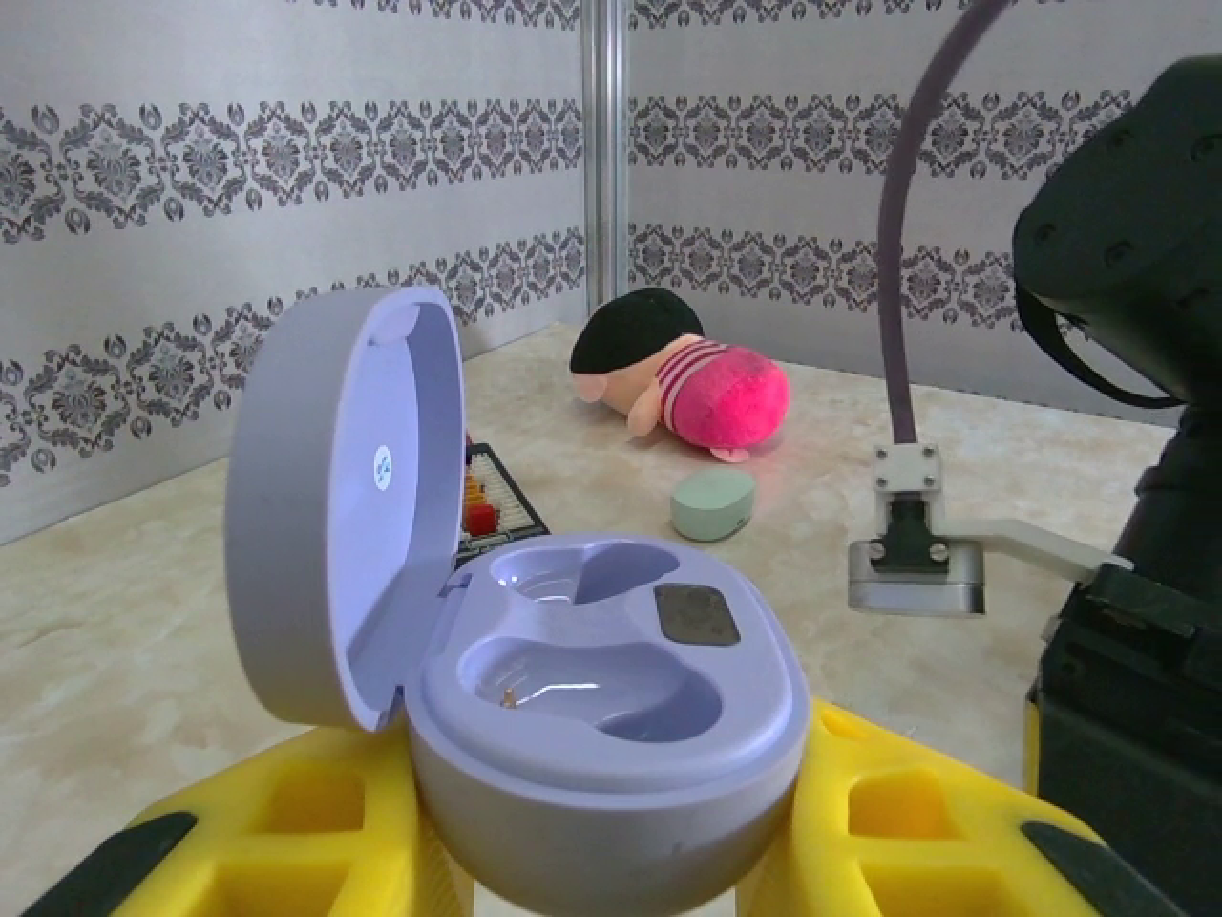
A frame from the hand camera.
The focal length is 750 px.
est. distance the lavender oval plastic case at (600, 688) to the pink plush toy at (646, 362):
498 mm
the pink plush toy at (646, 362)_width:
84 mm
the lid at (308, 539) depth estimate:
55 mm
